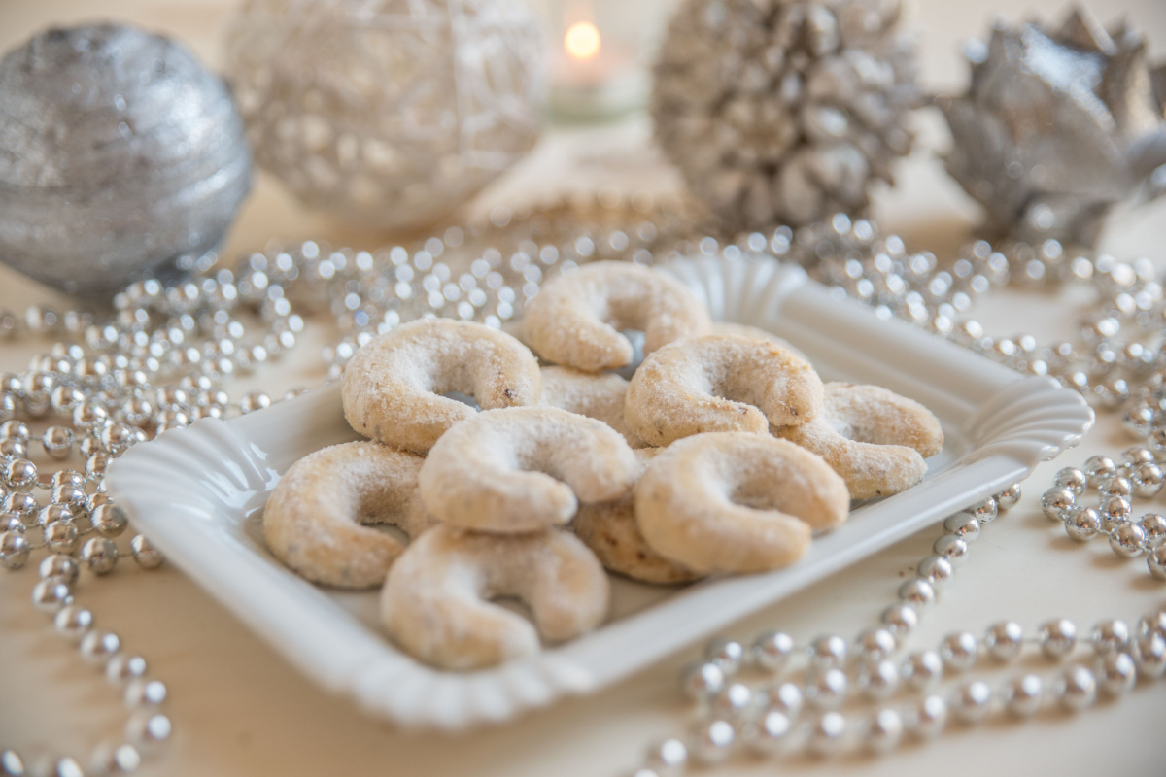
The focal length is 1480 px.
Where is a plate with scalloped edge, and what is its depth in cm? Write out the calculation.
Position in the image: (640, 614)
Edge pixels: (206, 586), (1080, 404)
Size in pixels = √((1080 − 206)² + (586 − 404)²) = 893 px
Physical size ≈ 19.9 cm
Distance = focal length × physical size / size in pixels = 1480 × 19.9 / 893 = 33.0 cm
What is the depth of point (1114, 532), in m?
0.352
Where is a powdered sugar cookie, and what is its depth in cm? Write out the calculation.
Position in the image: (482, 574)
Edge pixels: (381, 607), (605, 582)
Size in pixels = √((605 − 381)² + (607 − 582)²) = 225 px
Physical size ≈ 4.6 cm
Distance = focal length × physical size / size in pixels = 1480 × 4.6 / 225 = 30.3 cm
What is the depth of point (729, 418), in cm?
34.3
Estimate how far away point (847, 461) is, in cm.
34.2
